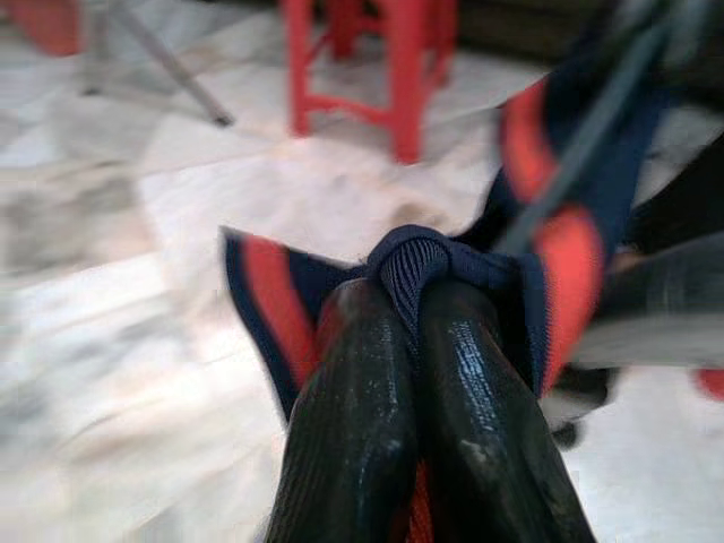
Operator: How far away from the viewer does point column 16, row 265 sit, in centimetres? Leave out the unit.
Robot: 101.6
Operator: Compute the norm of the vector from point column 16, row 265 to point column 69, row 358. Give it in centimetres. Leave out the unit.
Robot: 27.6
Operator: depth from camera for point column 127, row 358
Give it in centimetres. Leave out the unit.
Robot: 91.8
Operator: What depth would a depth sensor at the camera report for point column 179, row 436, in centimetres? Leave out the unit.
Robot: 85.3
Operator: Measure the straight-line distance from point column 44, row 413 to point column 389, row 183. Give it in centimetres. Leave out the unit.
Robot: 85.7
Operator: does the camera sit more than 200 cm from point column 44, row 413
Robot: No
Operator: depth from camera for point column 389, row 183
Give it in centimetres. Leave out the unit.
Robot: 110.1
